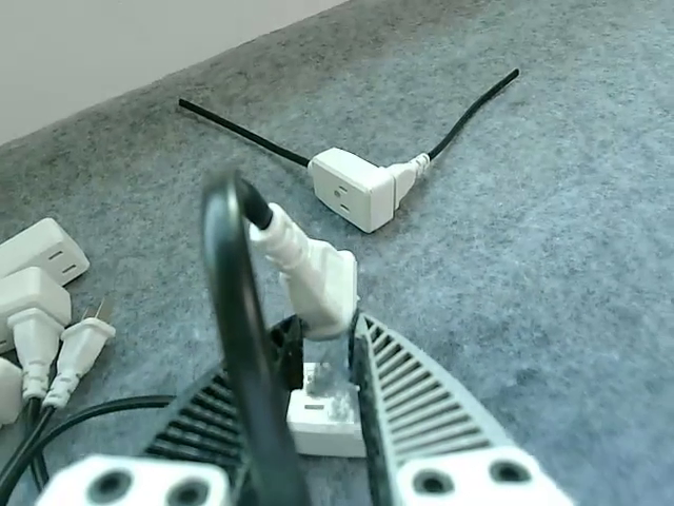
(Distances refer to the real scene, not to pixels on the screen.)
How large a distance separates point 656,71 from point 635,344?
233 mm

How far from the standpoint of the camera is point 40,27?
325mm

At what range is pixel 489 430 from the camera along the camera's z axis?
0.282 ft

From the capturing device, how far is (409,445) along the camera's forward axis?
0.08 meters

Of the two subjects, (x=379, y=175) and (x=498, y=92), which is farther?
(x=498, y=92)

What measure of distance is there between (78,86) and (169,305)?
0.745 feet

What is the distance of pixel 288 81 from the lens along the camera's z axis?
0.37 metres

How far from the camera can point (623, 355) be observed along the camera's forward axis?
19.4cm

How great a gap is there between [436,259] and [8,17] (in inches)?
12.52

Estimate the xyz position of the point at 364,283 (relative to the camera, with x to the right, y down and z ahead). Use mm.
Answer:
(14, 15, 230)

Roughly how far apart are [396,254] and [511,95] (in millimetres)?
164

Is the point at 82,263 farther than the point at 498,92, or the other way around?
the point at 498,92

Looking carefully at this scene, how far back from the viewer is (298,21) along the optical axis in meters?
0.44

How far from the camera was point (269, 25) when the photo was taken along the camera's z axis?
1.389ft

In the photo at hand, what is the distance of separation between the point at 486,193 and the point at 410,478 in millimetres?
214

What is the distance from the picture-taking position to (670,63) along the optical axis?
0.34 metres

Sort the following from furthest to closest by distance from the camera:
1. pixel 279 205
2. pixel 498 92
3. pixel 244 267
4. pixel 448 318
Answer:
1. pixel 498 92
2. pixel 279 205
3. pixel 448 318
4. pixel 244 267

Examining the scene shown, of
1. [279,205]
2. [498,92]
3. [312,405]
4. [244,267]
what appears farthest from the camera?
[498,92]

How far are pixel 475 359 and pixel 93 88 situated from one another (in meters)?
0.34

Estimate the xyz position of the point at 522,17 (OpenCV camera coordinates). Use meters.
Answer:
(0.157, -0.197, 0.402)

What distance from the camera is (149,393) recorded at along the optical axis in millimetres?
202

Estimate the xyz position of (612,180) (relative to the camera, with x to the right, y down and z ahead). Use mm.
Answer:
(151, -39, 262)

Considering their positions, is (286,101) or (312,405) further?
(286,101)
